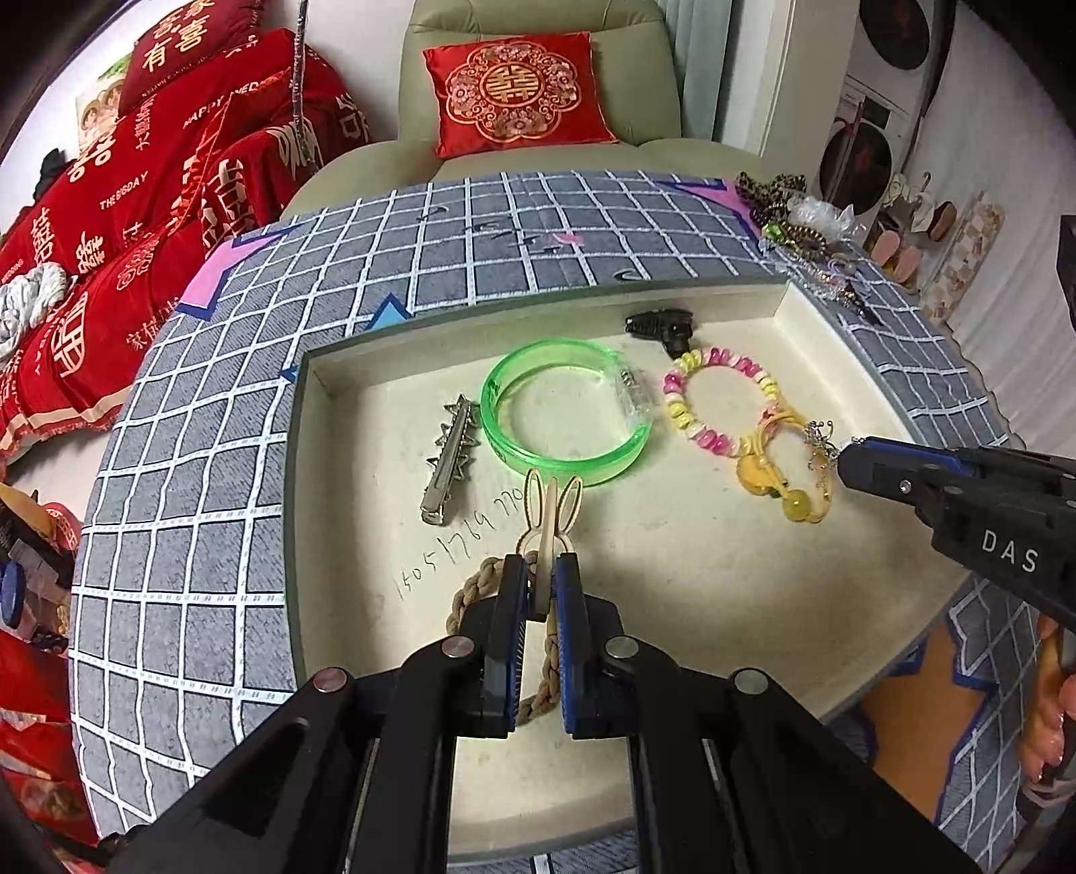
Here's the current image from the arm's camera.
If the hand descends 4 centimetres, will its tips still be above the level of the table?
No
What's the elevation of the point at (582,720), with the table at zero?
7.9 centimetres
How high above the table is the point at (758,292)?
2.4 centimetres
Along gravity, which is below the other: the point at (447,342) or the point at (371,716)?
The point at (447,342)
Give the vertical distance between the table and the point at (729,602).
0.0 centimetres
